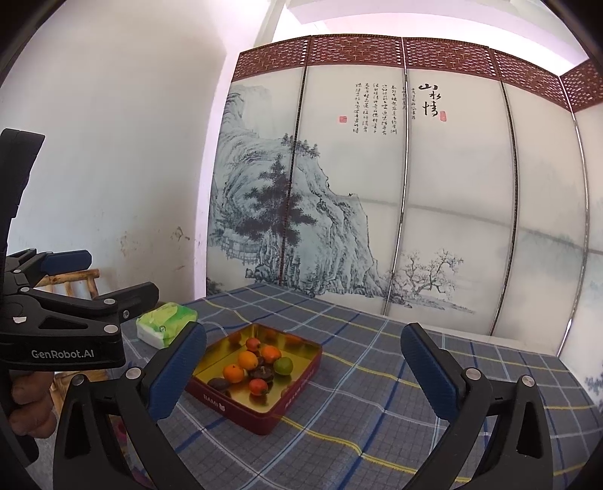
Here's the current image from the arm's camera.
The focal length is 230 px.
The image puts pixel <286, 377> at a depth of 41 centimeters.
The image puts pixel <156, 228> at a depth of 102 centimeters.
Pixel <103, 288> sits 78 centimeters from the camera.
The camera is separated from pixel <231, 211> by 115 centimeters.
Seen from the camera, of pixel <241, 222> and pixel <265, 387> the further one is pixel <241, 222>.
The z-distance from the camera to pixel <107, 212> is 76 centimeters.
